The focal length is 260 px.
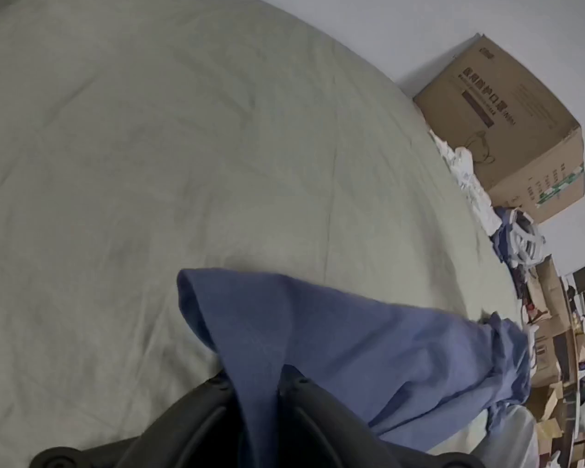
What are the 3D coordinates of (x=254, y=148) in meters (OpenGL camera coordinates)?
(-0.033, 0.077, -0.228)

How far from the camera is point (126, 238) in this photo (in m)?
0.130

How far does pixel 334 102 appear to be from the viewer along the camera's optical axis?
39.5 cm

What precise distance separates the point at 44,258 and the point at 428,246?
0.410m

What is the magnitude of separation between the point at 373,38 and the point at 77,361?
1205 millimetres

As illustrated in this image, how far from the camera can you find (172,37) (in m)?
0.260

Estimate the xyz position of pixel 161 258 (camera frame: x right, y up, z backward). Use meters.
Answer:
(-0.075, -0.014, -0.137)

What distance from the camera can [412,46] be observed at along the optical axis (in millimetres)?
852

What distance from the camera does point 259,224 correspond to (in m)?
0.190

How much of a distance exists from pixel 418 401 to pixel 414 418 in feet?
0.056

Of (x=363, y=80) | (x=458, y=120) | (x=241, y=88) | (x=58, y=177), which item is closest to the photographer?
(x=58, y=177)

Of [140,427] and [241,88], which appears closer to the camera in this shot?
[140,427]

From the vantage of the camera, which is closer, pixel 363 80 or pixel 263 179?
pixel 263 179

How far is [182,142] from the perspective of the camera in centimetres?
18.6

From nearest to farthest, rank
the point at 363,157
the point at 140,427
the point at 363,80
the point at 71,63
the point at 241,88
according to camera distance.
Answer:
the point at 140,427
the point at 71,63
the point at 241,88
the point at 363,157
the point at 363,80

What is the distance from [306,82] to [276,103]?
12.9cm

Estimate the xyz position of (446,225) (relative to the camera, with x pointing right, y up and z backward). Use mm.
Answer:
(283, 21, -434)

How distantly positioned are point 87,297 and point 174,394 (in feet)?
0.222

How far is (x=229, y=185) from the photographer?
0.192 m

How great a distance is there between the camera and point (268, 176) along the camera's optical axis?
0.722 feet

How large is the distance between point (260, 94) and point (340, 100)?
19.2cm

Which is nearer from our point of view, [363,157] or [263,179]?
[263,179]

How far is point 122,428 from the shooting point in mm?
82
